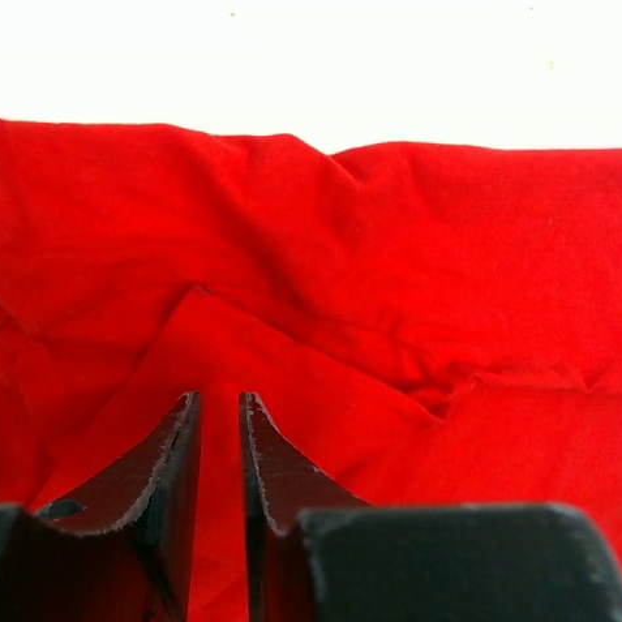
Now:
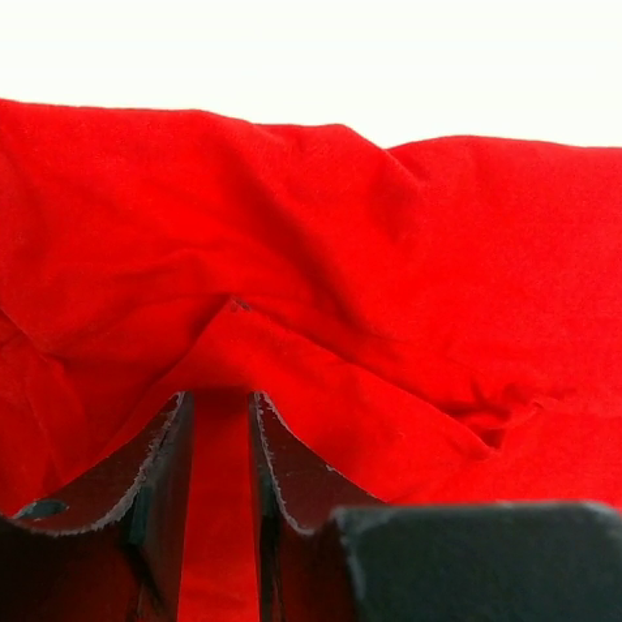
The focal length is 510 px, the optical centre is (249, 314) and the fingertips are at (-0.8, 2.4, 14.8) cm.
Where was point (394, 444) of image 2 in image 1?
[348, 417]
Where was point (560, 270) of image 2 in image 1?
[492, 259]
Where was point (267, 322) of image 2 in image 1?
[229, 308]
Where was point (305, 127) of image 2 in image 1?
[257, 137]
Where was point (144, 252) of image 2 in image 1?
[116, 246]
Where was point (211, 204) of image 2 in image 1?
[176, 205]
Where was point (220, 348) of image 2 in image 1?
[188, 331]
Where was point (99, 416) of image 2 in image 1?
[82, 394]
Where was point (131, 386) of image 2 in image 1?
[109, 367]
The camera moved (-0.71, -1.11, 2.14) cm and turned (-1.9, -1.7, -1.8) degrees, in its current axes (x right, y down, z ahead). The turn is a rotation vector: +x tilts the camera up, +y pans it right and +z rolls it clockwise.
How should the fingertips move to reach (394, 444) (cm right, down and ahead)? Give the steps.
In image 1: (348, 417)
Lens distortion: small
With the camera's turn undone = (348, 417) rotated by (1.9, 1.7, 1.8) degrees = (360, 403)
Shift in y = 403 - 444 = -41 px
Pixels from centre = 403 - 314 = 89 px
Depth = (focal length * move down - pixels from centre * move ahead) / shift = (510 * (-1.11) - 89 * 2.14) / (-41) = (-566.1 - 190.46) / (-41) = -756.56 / (-41) = 18.5 cm
Right of the camera = (x - centre x) * depth / focal length = (394 - 249) * 18.5 / 510 = 5.3 cm
Down from the camera = (y - centre y) * depth / focal length = (444 - 314) * 18.5 / 510 = 4.7 cm
Offset = (right, down, depth) - fingertips = (5.3, 4.7, 18.5) - (-0.8, 2.4, 14.8) = (6.1, 2.3, 3.7) cm
Between the fingers? no
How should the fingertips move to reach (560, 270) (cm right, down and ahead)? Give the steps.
In image 1: (492, 259)
Lens distortion: small
With the camera's turn undone = (492, 259) rotated by (1.9, 1.7, 1.8) degrees = (514, 249)
Shift in x = 514 - 560 = -46 px
Pixels from centre = 514 - 249 = 265 px
Depth = (focal length * move right - pixels from centre * move ahead) / shift = (510 * (-0.71) - 265 * 2.14) / (-46) = (-362.1 - 567.1) / (-46) = -929.2 / (-46) = 20.2 cm
Right of the camera = (x - centre x) * depth / focal length = (560 - 249) * 20.2 / 510 = 12.3 cm
Down from the camera = (y - centre y) * depth / focal length = (270 - 314) * 20.2 / 510 = -1.7 cm
Offset = (right, down, depth) - fingertips = (12.3, -1.7, 20.2) - (-0.8, 2.4, 14.8) = (13.1, -4.1, 5.4) cm
Between the fingers? no
